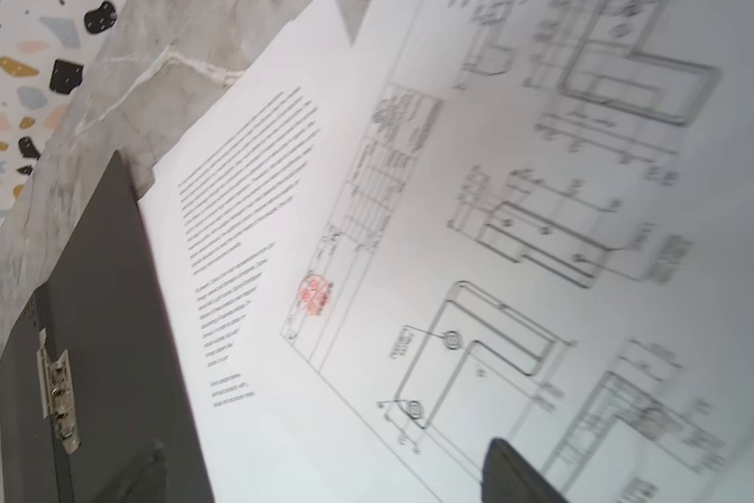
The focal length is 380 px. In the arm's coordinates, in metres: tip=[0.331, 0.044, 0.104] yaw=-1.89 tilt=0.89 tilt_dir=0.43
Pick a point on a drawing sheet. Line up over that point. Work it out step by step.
Drawing sheet: at (578, 267)
Where the gripper would land: (456, 392)
Gap right in the picture ~ 0.048 m
Gap up in the picture ~ 0.047 m
Picture right, in the arm's axes = (cos(yaw), sin(yaw)) = (cos(-1.89), sin(-1.89)) = (-0.314, -0.949)
Picture up, in the arm's axes = (-sin(yaw), cos(yaw)) = (0.949, -0.314)
Move = gap right * picture right + gap up * picture up = 0.048 * (-0.314, -0.949) + 0.047 * (0.949, -0.314) = (0.030, -0.060) m
Goal = tip + move = (0.331, 0.044) + (0.030, -0.060) = (0.361, -0.016) m
Distance to move = sqrt(0.030**2 + (-0.060)**2) = 0.067 m
Lined up before the move (within 0.02 m)? 0.067 >= 0.02, so no
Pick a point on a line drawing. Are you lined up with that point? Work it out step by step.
Line drawing: at (487, 360)
Where the gripper would land: (456, 392)
Gap right in the picture ~ 0.013 m
Gap up in the picture ~ 0.014 m
Picture right, in the arm's axes = (cos(yaw), sin(yaw)) = (cos(-1.89), sin(-1.89)) = (-0.314, -0.949)
Picture up, in the arm's axes = (-sin(yaw), cos(yaw)) = (0.949, -0.314)
Move = gap right * picture right + gap up * picture up = 0.013 * (-0.314, -0.949) + 0.014 * (0.949, -0.314) = (0.009, -0.017) m
Goal = tip + move = (0.331, 0.044) + (0.009, -0.017) = (0.340, 0.027) m
Distance to move = sqrt(0.009**2 + (-0.017)**2) = 0.019 m
Lined up (within 0.02 m)? 0.019 < 0.02, so yes
